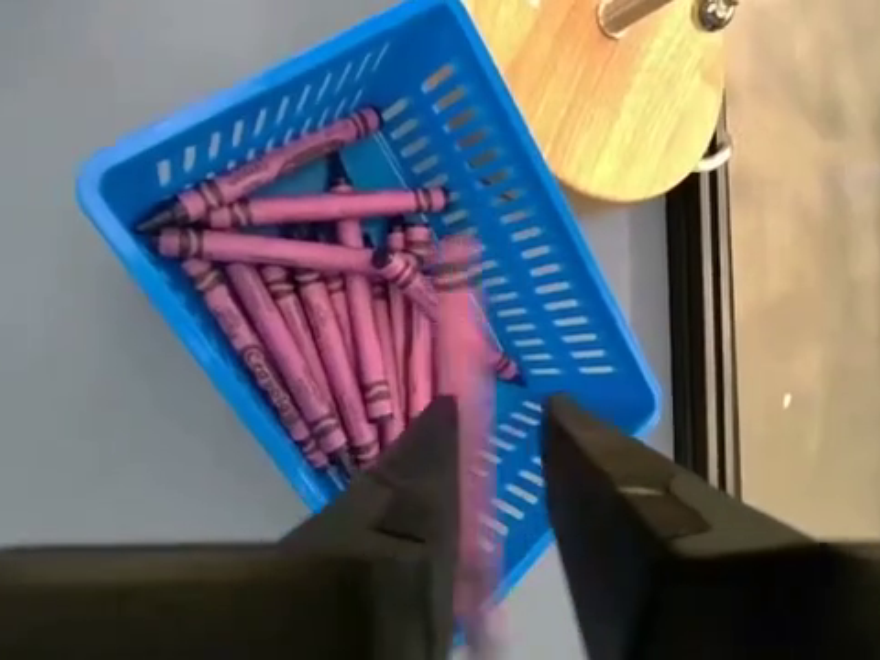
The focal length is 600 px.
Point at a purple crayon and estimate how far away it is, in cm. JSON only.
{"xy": [220, 191], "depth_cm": 16.4}
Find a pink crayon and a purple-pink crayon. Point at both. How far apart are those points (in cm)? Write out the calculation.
Pink crayon: at (325, 428), depth ~ 18.7 cm
Purple-pink crayon: at (338, 204), depth ~ 18.7 cm
Difference across the image ~ 7.0 cm
Depth difference = 18.7 - 18.7 = 0.0 cm
Straight-line distance = sqrt(difference across the image**2 + depth difference**2) = sqrt(7.0**2 + 0.0**2) = 7.0 cm
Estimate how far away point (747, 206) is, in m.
1.692
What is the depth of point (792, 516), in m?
1.792
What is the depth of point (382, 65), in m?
0.174
